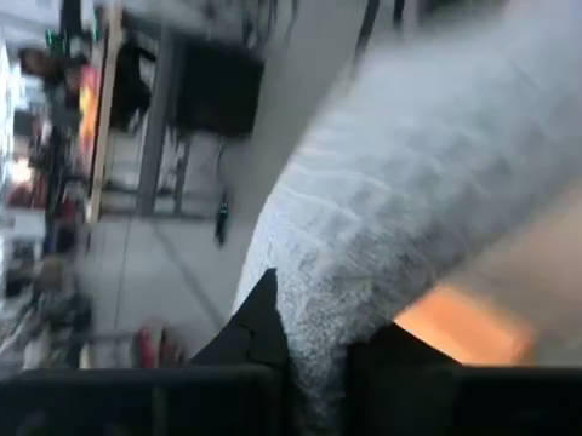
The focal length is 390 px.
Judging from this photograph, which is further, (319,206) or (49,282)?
(49,282)

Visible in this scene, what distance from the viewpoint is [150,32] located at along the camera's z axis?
7.212 feet

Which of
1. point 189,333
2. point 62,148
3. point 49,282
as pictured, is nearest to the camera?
point 62,148

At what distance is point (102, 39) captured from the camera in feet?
6.573

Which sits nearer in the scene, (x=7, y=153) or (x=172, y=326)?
(x=172, y=326)

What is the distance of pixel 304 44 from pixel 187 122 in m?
0.760

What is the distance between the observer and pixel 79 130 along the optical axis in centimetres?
234.9

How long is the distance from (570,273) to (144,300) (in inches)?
163.05

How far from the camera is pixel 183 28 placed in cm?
210.7

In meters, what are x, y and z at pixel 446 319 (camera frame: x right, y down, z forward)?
(0.092, 0.060, 0.239)

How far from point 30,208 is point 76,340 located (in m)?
1.834

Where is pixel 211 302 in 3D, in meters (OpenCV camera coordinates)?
(-0.558, 0.588, 2.700)

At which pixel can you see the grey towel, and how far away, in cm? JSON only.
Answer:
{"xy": [440, 182], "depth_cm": 8.2}

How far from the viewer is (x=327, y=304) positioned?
7.4 centimetres

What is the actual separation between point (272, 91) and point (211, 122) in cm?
38.9

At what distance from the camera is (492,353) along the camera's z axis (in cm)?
22.2

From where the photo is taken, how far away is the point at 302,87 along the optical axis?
6.472ft

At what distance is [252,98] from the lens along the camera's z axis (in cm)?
231.1
